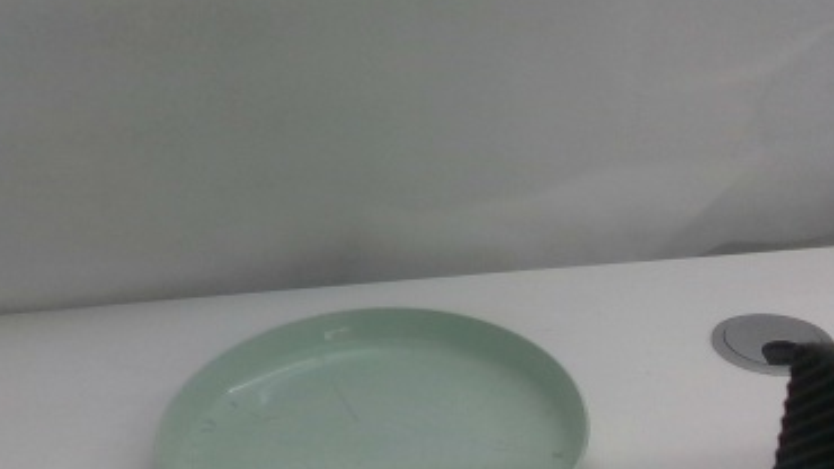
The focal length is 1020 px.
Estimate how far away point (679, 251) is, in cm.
65.1
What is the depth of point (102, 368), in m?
0.542
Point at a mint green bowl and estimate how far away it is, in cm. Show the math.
Location: (377, 434)
Opposite edges: (158, 434), (587, 434)
Size in pixels = 587 − 158 = 429 px
Real size ≈ 18.6 cm
Depth = focal length × real size ÷ size in pixels = 1020 × 18.6 ÷ 429 = 44.2 cm
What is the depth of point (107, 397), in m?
0.511
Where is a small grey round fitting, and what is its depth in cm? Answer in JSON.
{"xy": [758, 337], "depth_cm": 51.4}
